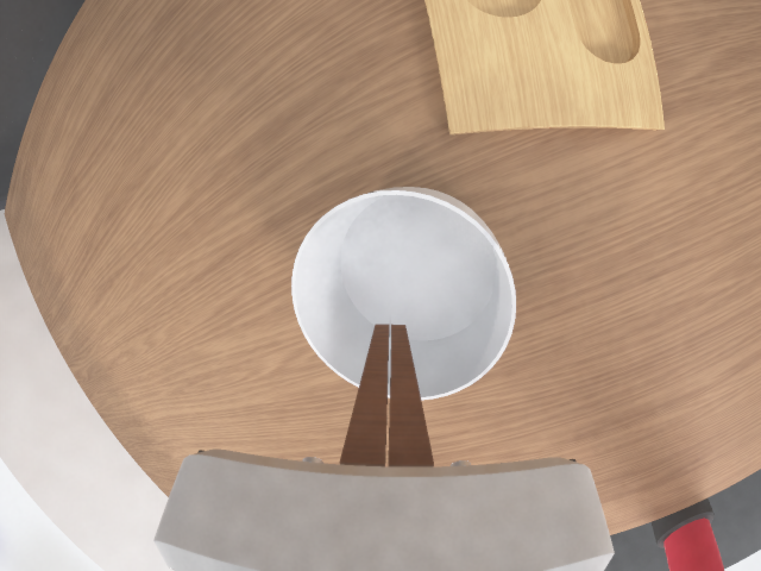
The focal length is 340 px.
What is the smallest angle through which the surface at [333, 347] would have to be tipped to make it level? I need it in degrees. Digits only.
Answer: 88
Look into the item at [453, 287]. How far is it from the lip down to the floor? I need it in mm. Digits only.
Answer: 55
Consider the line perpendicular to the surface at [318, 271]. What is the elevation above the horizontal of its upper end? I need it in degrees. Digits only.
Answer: 4
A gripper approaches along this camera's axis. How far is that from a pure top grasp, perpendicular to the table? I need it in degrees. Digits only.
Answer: 27
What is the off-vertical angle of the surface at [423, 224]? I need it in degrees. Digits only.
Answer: 90
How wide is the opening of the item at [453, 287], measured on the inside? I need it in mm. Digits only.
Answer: 109
